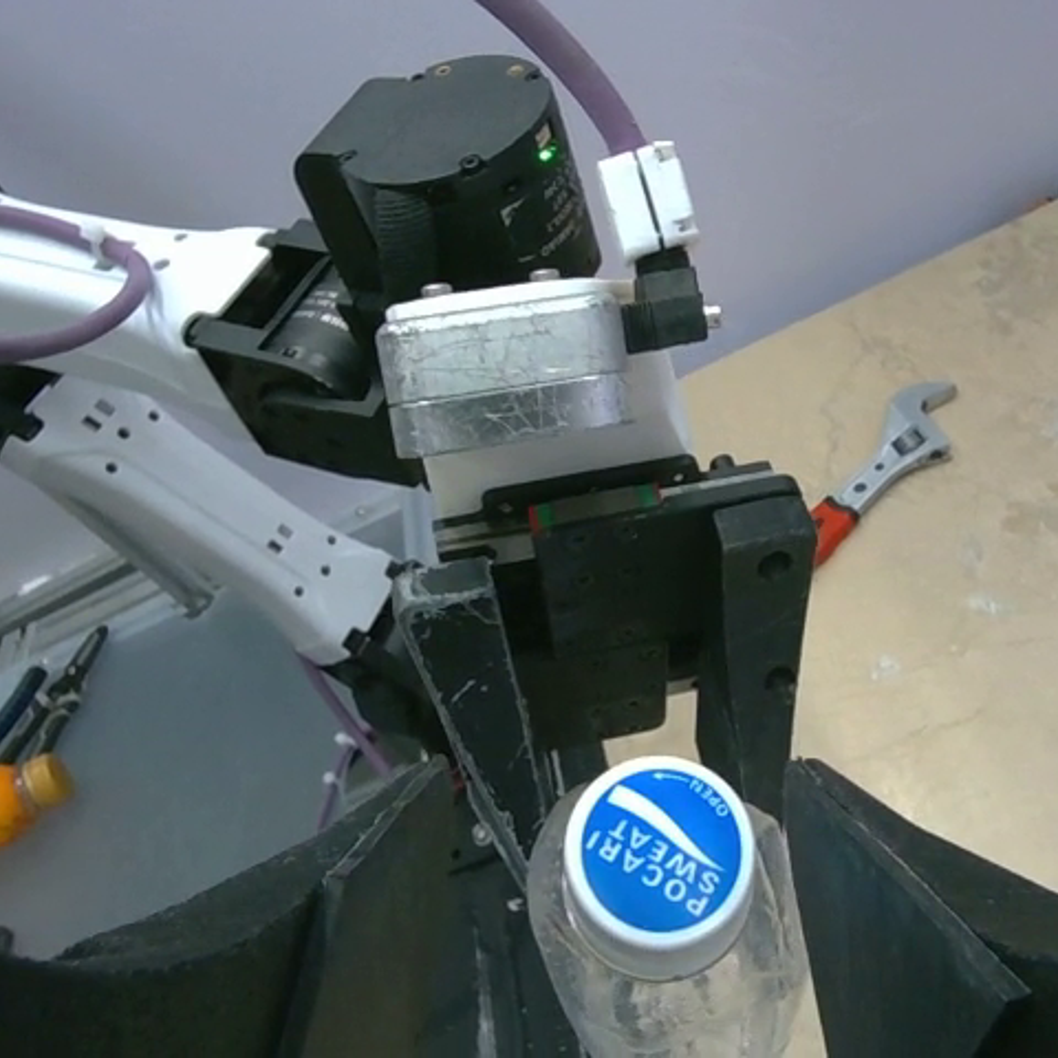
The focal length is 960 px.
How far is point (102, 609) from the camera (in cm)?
92.6
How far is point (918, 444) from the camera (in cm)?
65.9
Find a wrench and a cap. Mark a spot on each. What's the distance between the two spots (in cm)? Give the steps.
Wrench: at (918, 446), depth ≈ 65.7 cm
Cap: at (660, 827), depth ≈ 14.3 cm
Gap across the image ≈ 22.0 cm
Depth gap = 65.7 − 14.3 = 51.4 cm
Distance = √(gap across the image² + depth gap²) = √(22.0² + 51.4²) = 55.9 cm
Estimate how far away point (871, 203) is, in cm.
77.4
